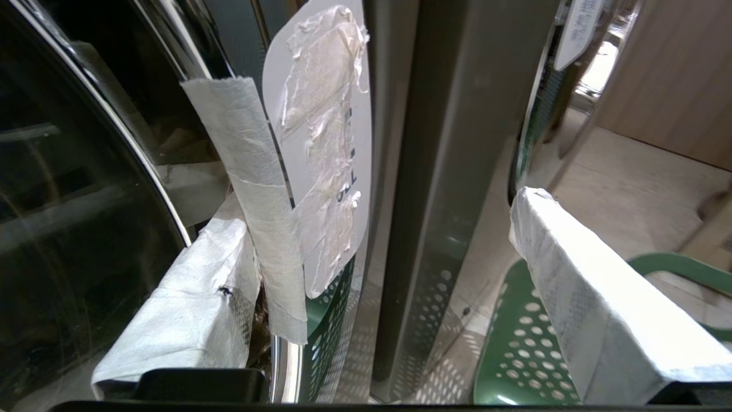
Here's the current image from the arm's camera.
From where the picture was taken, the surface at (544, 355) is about 19 inches away.
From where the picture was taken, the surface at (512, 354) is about 20 inches away.
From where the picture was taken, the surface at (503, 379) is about 21 inches away.
